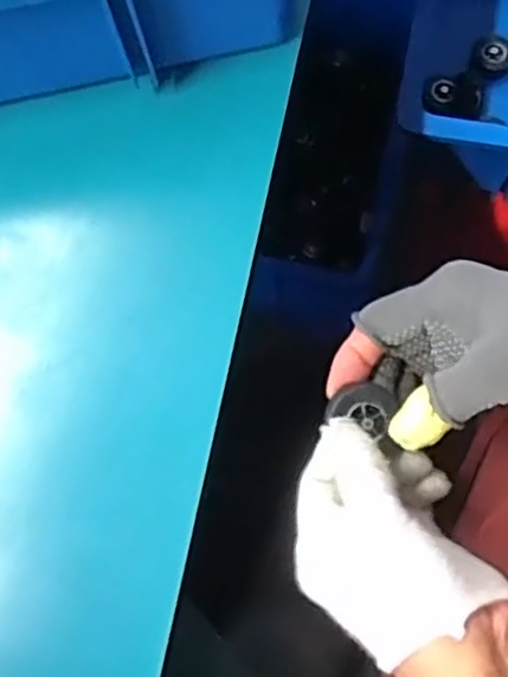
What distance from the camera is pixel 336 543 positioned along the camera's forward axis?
13.94 inches

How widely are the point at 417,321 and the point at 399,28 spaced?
2.378ft

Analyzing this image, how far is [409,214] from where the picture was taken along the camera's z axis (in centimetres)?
78.4

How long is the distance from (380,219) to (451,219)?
7.7cm

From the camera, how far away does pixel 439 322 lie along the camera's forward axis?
1.186 feet

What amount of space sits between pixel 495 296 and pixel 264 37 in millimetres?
176

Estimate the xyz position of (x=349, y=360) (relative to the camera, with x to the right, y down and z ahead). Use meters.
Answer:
(0.050, 0.011, 0.380)

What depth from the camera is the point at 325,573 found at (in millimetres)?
353

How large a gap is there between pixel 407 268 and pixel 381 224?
58 millimetres

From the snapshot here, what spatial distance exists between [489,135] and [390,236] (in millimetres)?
289

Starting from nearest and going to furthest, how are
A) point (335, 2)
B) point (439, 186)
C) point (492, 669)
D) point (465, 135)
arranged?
1. point (492, 669)
2. point (465, 135)
3. point (439, 186)
4. point (335, 2)

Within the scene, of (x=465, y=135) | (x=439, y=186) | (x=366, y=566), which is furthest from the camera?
(x=439, y=186)

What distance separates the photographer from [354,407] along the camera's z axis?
367 mm

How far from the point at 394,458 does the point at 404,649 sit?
9.4 cm

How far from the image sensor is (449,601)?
0.994ft

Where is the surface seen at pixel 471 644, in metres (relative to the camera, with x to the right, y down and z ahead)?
(0.089, 0.124, 0.301)

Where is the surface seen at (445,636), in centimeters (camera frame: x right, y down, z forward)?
(7.7, 11.9, 29.8)

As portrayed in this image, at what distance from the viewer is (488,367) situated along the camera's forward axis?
33.9 centimetres

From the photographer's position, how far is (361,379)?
0.382 metres

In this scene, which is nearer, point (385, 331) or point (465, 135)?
point (385, 331)

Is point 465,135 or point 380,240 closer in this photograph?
point 465,135

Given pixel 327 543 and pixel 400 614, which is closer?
pixel 400 614

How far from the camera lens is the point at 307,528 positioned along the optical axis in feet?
1.221
